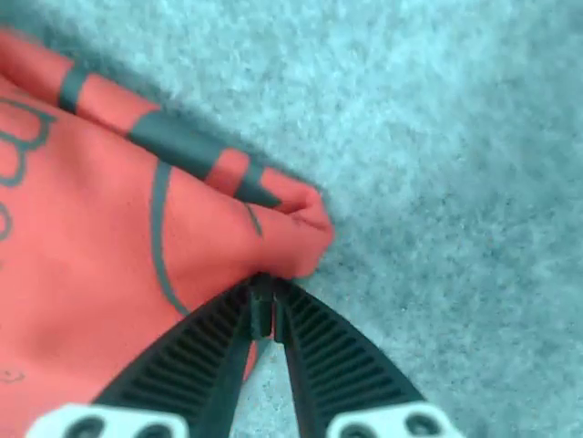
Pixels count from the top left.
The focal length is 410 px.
As seen in the photo, which lies farther from the camera: the spot at pixel 458,364 or the spot at pixel 170,329?
Answer:
The spot at pixel 458,364.
What's the camera's distance to the spot at pixel 298,216 (m)?
Answer:
0.114m.
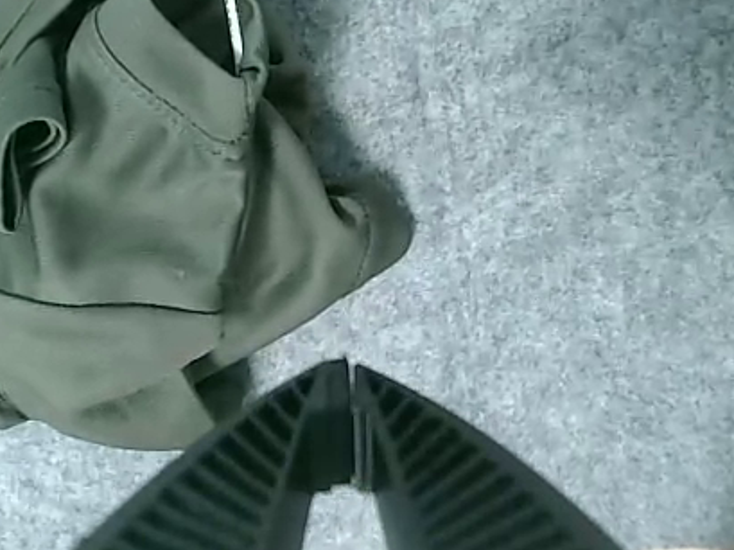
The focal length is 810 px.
As seen in the photo, which lies farther from the camera: the spot at pixel 372,337 or the spot at pixel 157,505?
Answer:
The spot at pixel 372,337.
What's the camera's distance to the spot at pixel 232,284 (m)?
Answer:
0.238m.
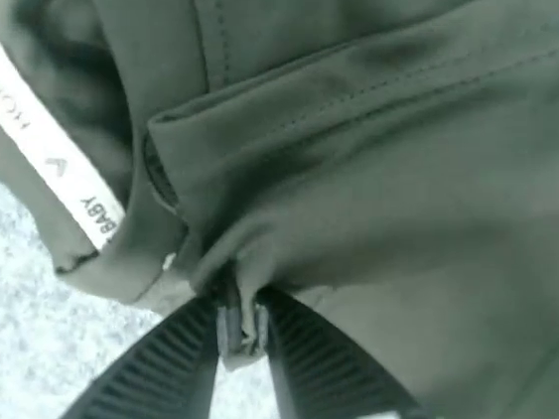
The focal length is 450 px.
What's the camera's distance to the spot at pixel 314,411 (m)?
Answer:
0.084m.
